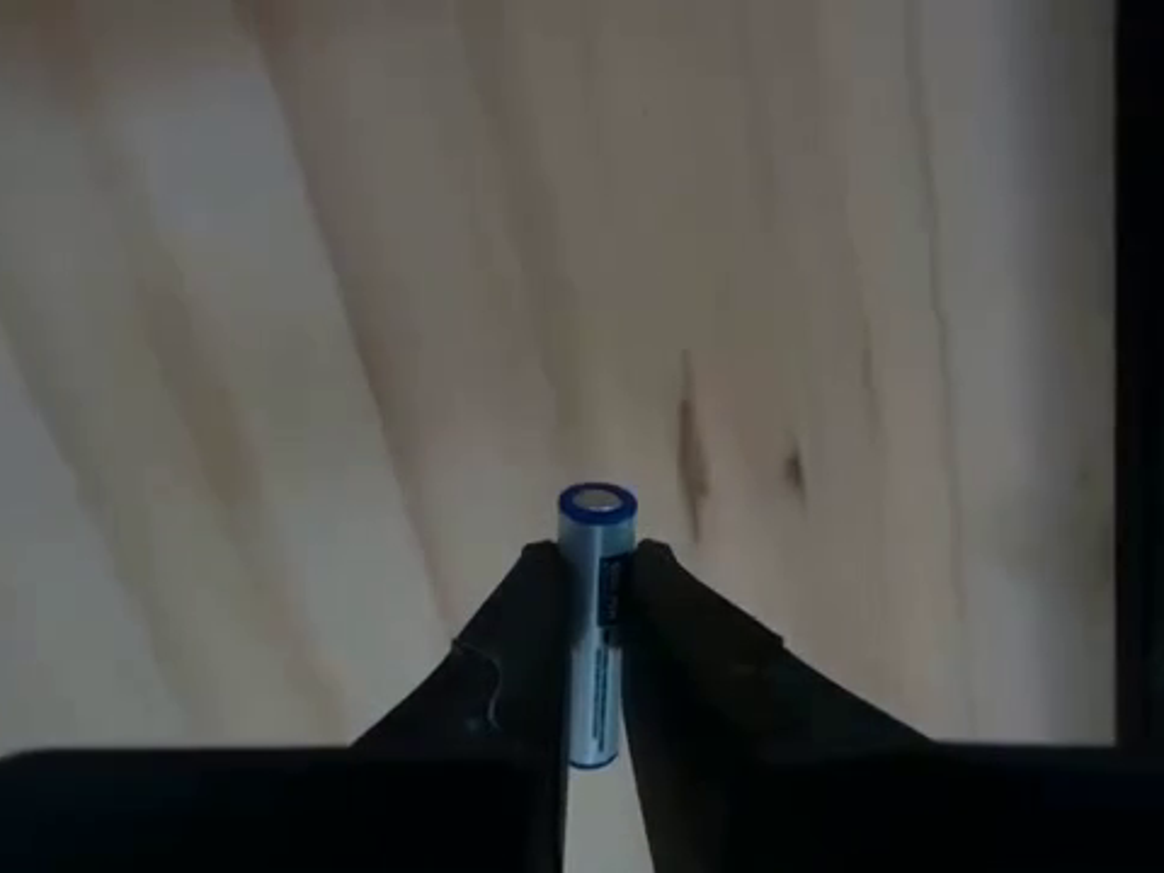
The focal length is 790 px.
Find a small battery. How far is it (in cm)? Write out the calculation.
Pixel: (592, 546)
Opposite edges: (597, 483), (597, 767)
Apparent span = 767 - 483 = 284 px
Physical span: about 3.7 cm
Depth = focal length * physical span / apparent span = 790 * 3.7 / 284 = 10.3 cm
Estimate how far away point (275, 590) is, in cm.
13.9
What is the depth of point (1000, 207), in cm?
13.4
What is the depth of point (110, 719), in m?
0.143
